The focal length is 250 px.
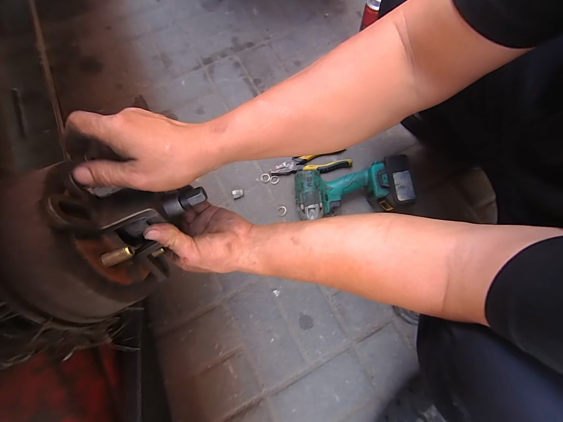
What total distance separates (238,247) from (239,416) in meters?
0.387

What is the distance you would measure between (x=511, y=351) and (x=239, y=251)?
0.794ft

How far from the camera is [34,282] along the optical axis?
0.201m

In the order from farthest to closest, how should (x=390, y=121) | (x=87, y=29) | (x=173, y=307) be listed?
(x=87, y=29), (x=173, y=307), (x=390, y=121)

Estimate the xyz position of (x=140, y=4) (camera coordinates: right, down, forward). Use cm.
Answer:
(-44.5, -65.4, 78.6)

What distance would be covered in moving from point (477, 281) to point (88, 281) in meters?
0.318

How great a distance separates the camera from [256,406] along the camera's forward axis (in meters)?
0.470

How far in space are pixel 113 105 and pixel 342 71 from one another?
67.8 cm

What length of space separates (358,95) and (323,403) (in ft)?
1.737

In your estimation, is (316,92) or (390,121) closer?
(316,92)

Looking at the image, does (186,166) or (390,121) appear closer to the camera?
(186,166)

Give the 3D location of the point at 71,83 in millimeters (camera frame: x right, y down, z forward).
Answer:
(-574, -348, 679)

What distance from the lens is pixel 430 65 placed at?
8.30 inches

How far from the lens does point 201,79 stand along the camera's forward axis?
68.3cm

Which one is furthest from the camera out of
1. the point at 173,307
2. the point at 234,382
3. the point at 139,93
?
the point at 139,93

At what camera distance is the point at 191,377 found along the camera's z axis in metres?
0.490

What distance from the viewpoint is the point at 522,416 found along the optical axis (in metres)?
0.164

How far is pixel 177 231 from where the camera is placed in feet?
0.879

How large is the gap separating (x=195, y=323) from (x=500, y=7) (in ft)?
1.959

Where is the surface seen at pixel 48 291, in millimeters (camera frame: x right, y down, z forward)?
(-192, 66, 205)

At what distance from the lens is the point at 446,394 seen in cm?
20.6

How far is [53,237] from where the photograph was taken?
0.200m
